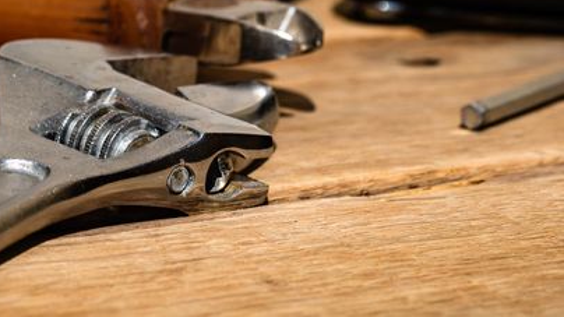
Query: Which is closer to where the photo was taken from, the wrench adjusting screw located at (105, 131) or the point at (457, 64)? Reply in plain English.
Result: The closer one is the wrench adjusting screw located at (105, 131).
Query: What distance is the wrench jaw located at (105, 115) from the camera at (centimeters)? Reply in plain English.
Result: Roughly 41 cm.
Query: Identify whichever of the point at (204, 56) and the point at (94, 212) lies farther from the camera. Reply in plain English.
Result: I'd go with the point at (204, 56).
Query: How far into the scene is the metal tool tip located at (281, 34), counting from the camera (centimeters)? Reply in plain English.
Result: I'd say 46 cm.
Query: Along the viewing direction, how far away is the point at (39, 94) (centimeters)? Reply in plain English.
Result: It's about 42 cm away.
